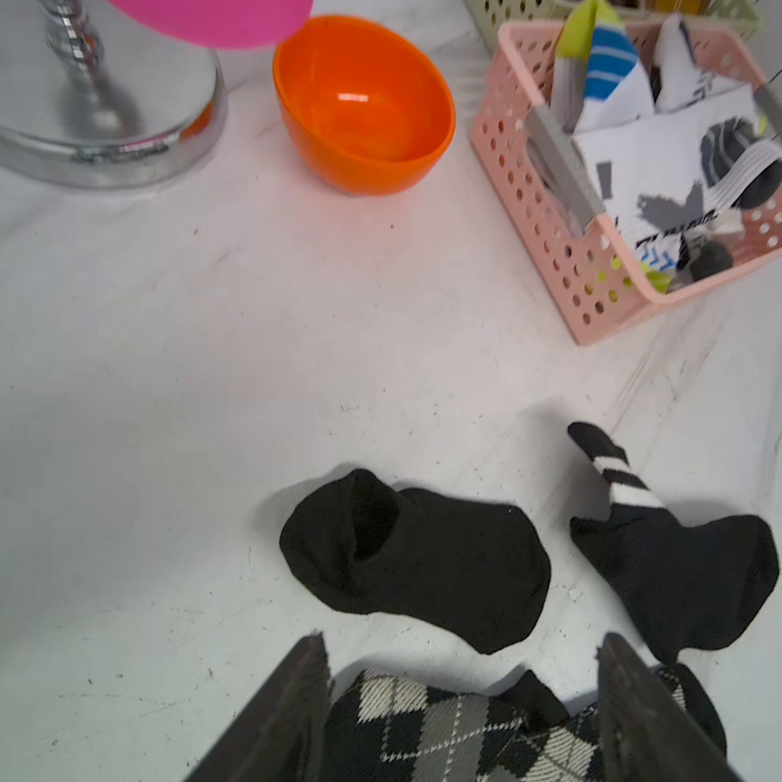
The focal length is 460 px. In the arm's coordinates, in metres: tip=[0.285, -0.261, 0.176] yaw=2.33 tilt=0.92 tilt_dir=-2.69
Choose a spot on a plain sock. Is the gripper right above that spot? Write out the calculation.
Plain sock: at (421, 557)
Where the gripper would land: (328, 617)
Gap right in the picture ≈ 0.043 m
Gap up in the picture ≈ 0.027 m
Picture right, in the arm's axes = (cos(yaw), sin(yaw)) = (cos(2.33), sin(2.33)) = (-0.688, 0.725)
Picture up, in the arm's axes = (-sin(yaw), cos(yaw)) = (-0.725, -0.688)
Move = gap right × picture right + gap up × picture up = 0.043 × (-0.688, 0.725) + 0.027 × (-0.725, -0.688) = (-0.049, 0.013) m
Goal = tip + move = (0.285, -0.261) + (-0.049, 0.013) = (0.236, -0.248) m
Length of the move = √((-0.049)² + 0.013²) = 0.051 m
Lined up (within 0.02 m)? 0.051 ≥ 0.02, so no
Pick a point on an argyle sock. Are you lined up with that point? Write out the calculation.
Argyle sock: at (449, 733)
Where the gripper would land: (328, 617)
Gap right in the picture ≈ 0.055 m
Gap up in the picture ≈ -0.045 m
Picture right, in the arm's axes = (cos(yaw), sin(yaw)) = (cos(2.33), sin(2.33)) = (-0.688, 0.725)
Picture up, in the arm's axes = (-sin(yaw), cos(yaw)) = (-0.725, -0.688)
Move = gap right × picture right + gap up × picture up = 0.055 × (-0.688, 0.725) + (-0.045) × (-0.725, -0.688) = (-0.005, 0.071) m
Goal = tip + move = (0.285, -0.261) + (-0.005, 0.071) = (0.280, -0.190) m
Length of the move = √((-0.005)² + 0.071²) = 0.071 m
Lined up (within 0.02 m)? 0.071 ≥ 0.02, so no
